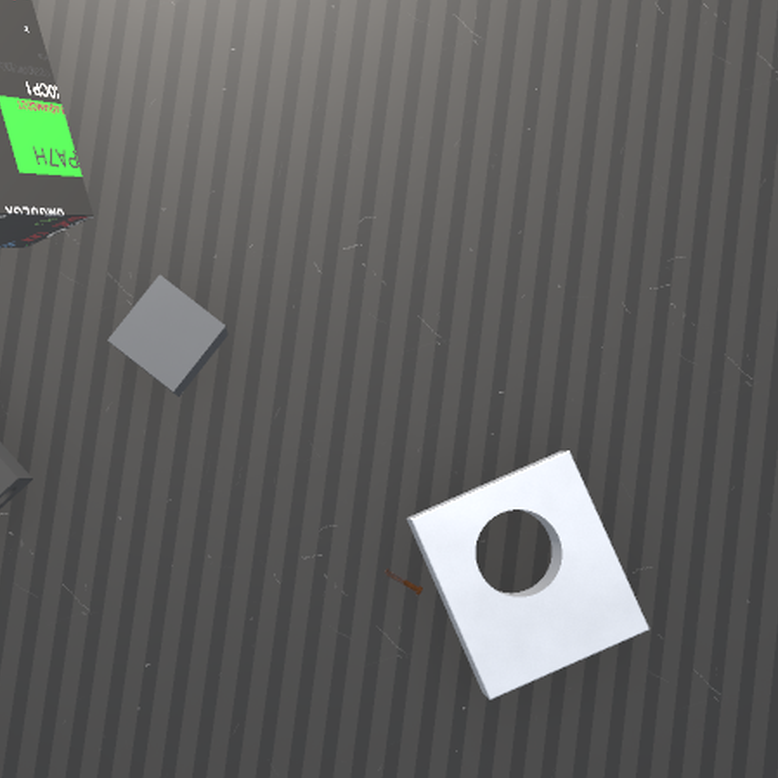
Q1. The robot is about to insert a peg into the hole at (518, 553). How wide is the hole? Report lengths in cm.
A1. 4.2 centimeters

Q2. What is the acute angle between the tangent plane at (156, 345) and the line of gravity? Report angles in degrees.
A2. 90°

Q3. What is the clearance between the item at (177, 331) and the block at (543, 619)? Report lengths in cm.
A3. 12.8 centimeters

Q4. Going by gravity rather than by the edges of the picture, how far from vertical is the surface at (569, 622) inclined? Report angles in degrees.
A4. 90°

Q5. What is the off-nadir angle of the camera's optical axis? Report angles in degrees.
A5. 6°

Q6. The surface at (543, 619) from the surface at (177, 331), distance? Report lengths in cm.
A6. 22.4 centimeters

